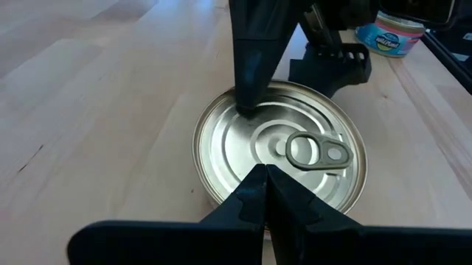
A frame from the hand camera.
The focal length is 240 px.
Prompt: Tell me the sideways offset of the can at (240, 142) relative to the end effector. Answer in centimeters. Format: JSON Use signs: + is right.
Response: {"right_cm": -0.9}

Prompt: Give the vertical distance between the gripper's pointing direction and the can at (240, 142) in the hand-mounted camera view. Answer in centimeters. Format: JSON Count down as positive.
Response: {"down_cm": -1.0}

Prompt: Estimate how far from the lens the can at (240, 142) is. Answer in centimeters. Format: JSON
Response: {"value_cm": 12.2}

